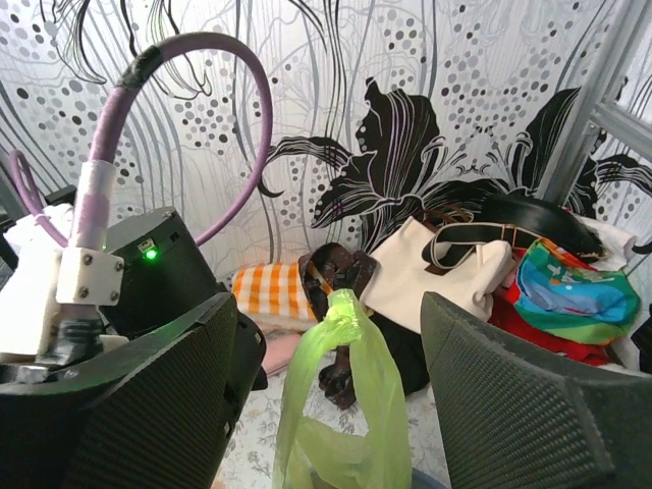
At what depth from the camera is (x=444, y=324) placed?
0.381 ft

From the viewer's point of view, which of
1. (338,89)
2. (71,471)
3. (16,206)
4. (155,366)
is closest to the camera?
(71,471)

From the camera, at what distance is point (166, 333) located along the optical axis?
3.99 inches

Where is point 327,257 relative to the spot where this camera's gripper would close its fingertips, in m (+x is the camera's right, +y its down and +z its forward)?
(0.000, -0.003, 0.719)

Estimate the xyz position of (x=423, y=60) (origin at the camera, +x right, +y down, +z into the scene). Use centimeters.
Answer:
(15.8, -31.2, 64.8)

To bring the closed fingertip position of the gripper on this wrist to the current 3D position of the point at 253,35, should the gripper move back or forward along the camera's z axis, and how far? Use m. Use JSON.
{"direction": "forward", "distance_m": 0.444}

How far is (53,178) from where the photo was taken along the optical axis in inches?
28.19

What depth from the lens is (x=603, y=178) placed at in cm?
72.2

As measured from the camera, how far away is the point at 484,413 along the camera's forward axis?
0.288 ft

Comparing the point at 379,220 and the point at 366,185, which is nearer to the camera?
the point at 366,185

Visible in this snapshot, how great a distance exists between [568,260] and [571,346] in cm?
15.0

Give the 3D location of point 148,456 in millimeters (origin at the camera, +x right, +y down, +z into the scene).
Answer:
(-35, 41, 77)

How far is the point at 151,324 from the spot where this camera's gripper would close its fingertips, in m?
0.11

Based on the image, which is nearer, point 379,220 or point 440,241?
point 440,241

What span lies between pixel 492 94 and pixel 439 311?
0.70 metres

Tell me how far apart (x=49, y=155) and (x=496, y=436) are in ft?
2.70

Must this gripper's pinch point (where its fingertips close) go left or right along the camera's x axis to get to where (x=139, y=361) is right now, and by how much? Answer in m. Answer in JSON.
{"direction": "left", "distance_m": 0.040}

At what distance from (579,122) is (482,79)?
22.3 centimetres

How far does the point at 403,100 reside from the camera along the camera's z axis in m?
0.69

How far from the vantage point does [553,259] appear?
2.274 ft

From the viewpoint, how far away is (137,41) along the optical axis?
58.1 cm

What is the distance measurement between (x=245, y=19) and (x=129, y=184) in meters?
0.37

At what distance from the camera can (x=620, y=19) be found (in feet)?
2.07

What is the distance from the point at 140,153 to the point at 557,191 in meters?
0.83

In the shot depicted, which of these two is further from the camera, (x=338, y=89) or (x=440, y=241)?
(x=440, y=241)

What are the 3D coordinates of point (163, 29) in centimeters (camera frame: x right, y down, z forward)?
(-24.1, -32.4, 57.3)

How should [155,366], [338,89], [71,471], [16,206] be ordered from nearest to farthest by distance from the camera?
1. [71,471]
2. [155,366]
3. [338,89]
4. [16,206]
